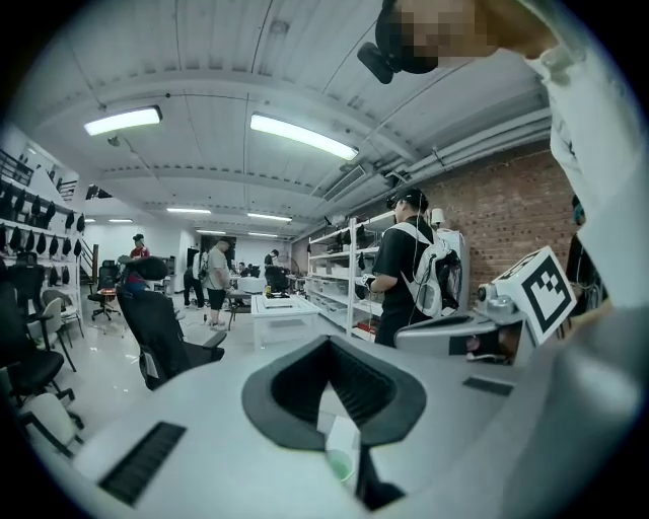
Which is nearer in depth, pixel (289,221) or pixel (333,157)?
pixel (333,157)

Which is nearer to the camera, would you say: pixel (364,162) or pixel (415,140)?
pixel (415,140)

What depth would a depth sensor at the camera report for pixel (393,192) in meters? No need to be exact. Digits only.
2.4

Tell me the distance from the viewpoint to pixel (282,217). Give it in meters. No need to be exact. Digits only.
4.1

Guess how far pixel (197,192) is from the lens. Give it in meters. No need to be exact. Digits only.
2.9

